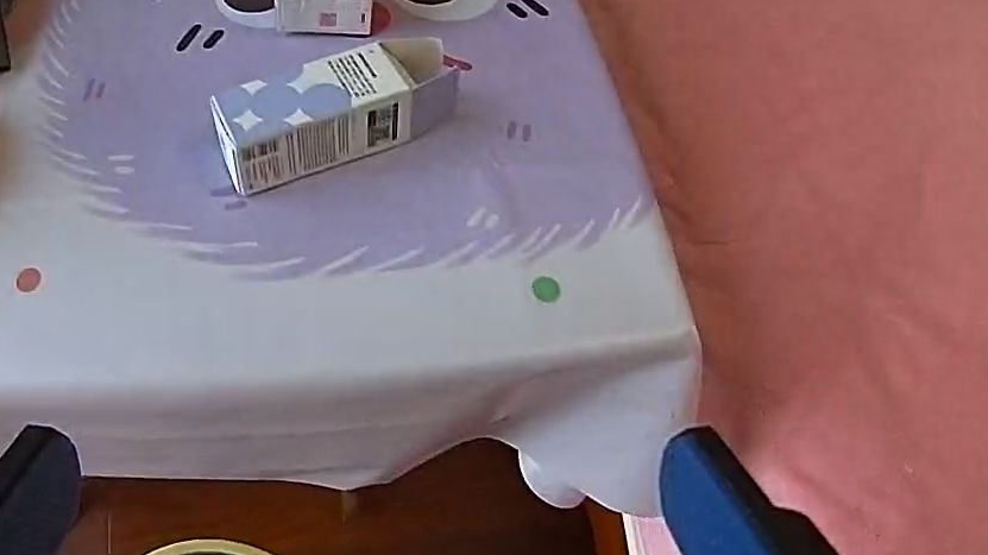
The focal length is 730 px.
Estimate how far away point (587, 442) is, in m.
0.349
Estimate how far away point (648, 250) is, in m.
0.343
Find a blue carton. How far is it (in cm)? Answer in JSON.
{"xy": [329, 131], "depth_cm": 33.3}
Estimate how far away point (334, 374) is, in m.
0.305
